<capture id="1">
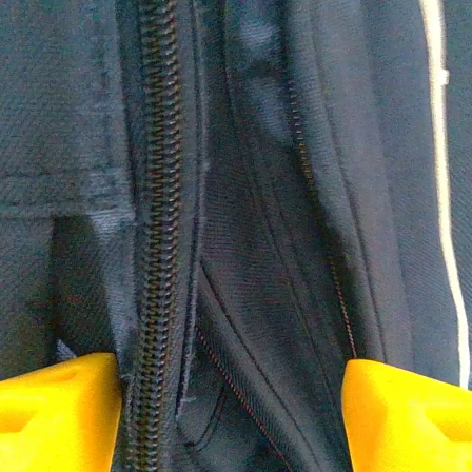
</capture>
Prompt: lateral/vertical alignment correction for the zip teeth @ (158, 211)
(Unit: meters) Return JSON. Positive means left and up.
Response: {"left_m": 0.013, "up_m": 0.043}

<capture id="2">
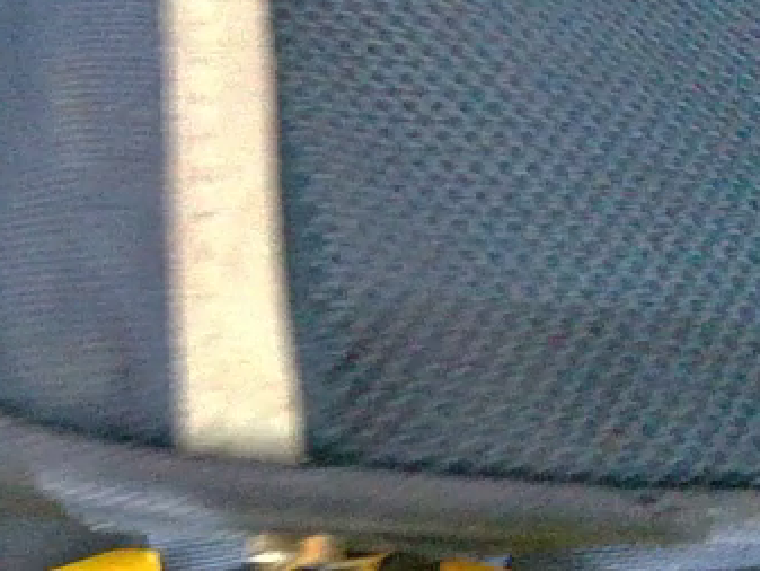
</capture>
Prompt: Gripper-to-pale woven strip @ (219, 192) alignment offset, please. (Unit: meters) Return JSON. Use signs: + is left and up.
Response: {"left_m": 0.004, "up_m": 0.040}

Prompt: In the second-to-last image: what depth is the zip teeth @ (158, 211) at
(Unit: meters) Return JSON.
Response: {"result_m": 0.072}

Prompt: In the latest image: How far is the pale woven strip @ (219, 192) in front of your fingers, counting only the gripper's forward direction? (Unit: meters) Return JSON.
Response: {"result_m": 0.006}

